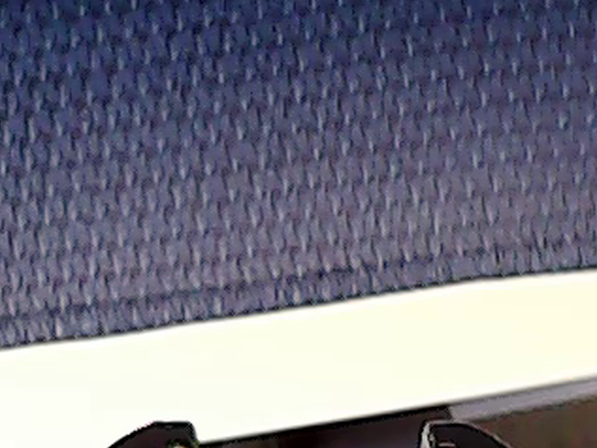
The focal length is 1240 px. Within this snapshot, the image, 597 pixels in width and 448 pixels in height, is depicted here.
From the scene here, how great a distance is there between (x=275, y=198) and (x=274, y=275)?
0.077 feet

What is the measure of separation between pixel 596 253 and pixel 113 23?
0.520 ft

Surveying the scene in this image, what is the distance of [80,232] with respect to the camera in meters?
0.369

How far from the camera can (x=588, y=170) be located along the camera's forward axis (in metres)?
0.364

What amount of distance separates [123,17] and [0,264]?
0.083m

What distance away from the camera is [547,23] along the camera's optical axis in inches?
14.07

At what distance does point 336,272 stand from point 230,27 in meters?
0.079

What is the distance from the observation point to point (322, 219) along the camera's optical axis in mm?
367

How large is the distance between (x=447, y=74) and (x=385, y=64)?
0.018 meters

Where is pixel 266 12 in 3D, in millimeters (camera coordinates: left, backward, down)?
(9, -359, -62)

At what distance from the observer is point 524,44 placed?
358 mm

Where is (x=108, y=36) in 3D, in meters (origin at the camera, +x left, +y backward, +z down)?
(0.056, -0.361, -0.055)

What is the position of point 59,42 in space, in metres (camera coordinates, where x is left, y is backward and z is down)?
(0.070, -0.361, -0.053)

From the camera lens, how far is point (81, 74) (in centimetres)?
36.3

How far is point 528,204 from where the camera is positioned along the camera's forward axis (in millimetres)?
365

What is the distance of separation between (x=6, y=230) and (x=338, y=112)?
105 millimetres

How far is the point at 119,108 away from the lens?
0.364m

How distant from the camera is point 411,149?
0.364 m
